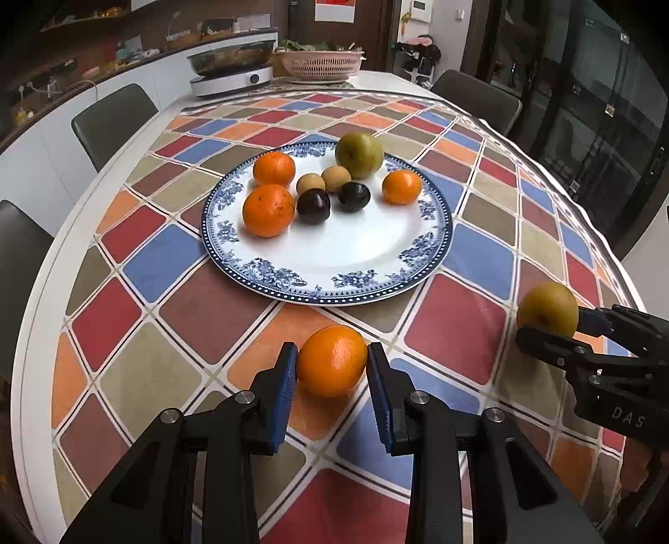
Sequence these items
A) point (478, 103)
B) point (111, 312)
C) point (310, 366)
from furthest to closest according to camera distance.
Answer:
point (478, 103), point (111, 312), point (310, 366)

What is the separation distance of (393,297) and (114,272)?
9.56 inches

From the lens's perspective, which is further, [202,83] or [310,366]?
[202,83]

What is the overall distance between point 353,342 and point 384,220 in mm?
134

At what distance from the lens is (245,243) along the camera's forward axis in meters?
0.184

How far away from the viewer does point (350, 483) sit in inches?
4.12

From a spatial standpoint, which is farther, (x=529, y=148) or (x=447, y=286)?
(x=529, y=148)

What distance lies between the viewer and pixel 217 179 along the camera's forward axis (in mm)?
251

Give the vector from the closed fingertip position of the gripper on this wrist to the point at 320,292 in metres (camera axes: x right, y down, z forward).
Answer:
(-0.006, -0.030, 0.026)

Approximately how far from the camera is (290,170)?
217mm

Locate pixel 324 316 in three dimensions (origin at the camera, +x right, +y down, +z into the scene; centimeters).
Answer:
(-0.5, 2.0, 16.1)

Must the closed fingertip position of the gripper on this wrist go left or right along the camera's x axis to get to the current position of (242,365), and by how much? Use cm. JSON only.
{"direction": "left", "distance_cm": 5.2}

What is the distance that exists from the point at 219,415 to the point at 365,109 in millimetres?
521

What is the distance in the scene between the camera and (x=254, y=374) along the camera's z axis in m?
0.138

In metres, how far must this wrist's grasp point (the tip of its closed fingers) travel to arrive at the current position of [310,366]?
0.031

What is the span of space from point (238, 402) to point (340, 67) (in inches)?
29.50

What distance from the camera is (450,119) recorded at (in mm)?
442

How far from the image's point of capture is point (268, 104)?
1.390 ft

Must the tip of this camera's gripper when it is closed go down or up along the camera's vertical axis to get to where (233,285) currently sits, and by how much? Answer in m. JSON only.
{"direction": "up", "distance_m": 0.034}

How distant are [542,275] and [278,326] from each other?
0.816 feet

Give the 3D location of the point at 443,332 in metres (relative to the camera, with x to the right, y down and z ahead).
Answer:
(0.074, 0.032, 0.157)

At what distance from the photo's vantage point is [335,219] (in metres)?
0.209

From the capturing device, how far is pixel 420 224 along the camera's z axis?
20.4 centimetres

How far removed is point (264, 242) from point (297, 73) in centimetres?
64.1

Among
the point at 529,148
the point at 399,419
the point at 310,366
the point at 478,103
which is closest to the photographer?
the point at 399,419

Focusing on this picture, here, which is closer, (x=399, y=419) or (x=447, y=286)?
(x=399, y=419)

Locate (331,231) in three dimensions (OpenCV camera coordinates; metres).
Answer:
(0.000, -0.042, 0.201)
